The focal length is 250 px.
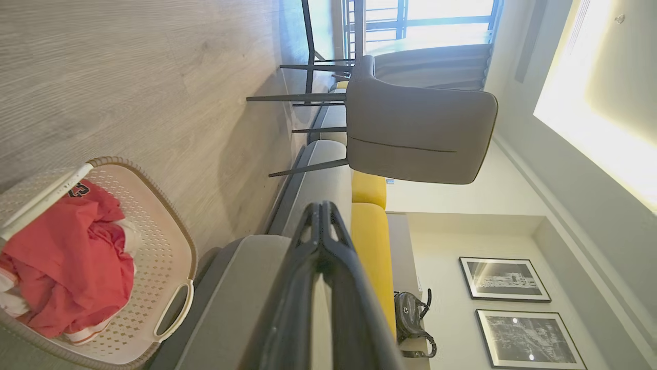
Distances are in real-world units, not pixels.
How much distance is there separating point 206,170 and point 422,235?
2552 millimetres

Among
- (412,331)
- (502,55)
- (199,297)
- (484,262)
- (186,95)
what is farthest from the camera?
(502,55)

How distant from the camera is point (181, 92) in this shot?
66.6cm

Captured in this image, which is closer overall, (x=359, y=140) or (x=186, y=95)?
(x=186, y=95)

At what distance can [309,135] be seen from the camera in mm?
1969

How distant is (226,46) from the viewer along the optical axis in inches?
34.26

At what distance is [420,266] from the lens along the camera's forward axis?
8.168 ft

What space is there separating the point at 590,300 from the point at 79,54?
3.19 meters

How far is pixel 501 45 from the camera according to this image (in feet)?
10.11

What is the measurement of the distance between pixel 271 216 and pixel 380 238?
3.390 feet

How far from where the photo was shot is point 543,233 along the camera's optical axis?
241.8cm

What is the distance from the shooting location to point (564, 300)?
6.811 feet

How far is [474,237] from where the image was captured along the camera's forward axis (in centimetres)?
266.9

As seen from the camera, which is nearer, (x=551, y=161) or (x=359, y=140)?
(x=359, y=140)

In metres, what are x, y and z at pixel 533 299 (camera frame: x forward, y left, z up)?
(2.117, -1.817, -1.098)

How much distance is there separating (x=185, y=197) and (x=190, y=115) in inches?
8.98

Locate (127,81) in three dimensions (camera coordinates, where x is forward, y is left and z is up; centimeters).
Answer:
(51.3, 42.0, 19.8)

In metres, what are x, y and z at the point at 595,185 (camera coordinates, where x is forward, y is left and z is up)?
(2.082, -2.356, -0.088)

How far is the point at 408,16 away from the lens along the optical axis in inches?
133.80

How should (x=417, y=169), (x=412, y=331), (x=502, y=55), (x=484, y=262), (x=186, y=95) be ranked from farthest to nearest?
(x=502, y=55)
(x=484, y=262)
(x=412, y=331)
(x=417, y=169)
(x=186, y=95)

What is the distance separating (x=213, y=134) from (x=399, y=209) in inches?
89.14

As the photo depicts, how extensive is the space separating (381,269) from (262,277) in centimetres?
134.6

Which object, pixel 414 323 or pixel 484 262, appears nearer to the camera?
pixel 414 323
